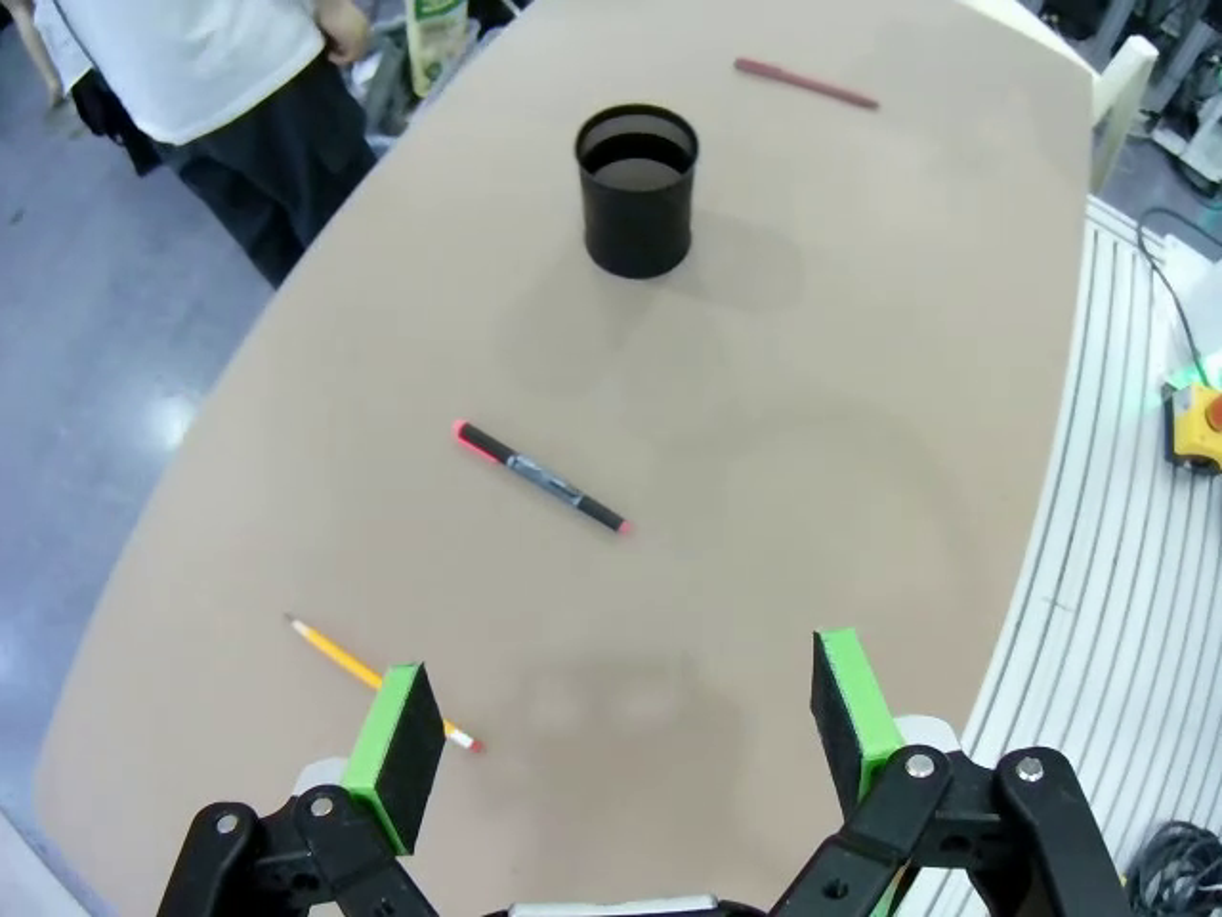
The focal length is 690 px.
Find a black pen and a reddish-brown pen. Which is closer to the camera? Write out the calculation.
Black pen: pixel (468, 434), depth ≈ 46.0 cm
Reddish-brown pen: pixel (757, 67), depth ≈ 56.7 cm
Compare the depths: 46.0 < 56.7
Closer to the camera: black pen
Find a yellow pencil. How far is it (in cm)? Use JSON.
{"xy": [319, 640], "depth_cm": 42.4}
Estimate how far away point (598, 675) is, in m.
0.418
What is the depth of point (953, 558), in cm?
43.0
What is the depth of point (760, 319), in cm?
48.8
